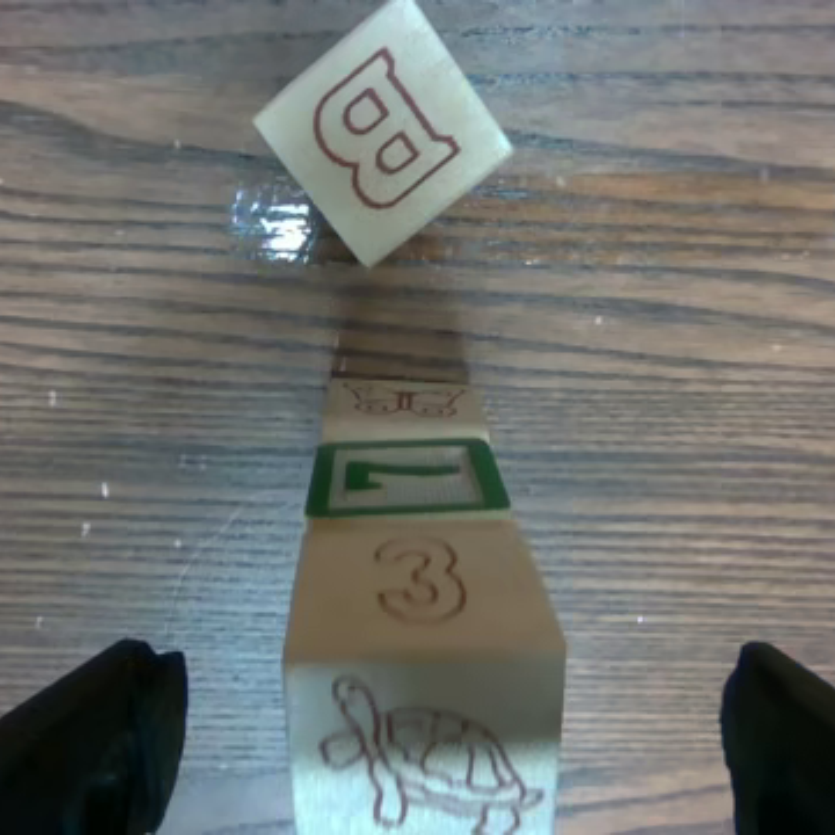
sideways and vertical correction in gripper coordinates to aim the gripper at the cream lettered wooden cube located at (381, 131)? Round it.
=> left by 0.01 m / up by 0.06 m
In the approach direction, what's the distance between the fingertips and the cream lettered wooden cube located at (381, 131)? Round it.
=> 0.05 m
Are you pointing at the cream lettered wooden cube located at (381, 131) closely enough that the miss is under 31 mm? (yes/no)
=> no
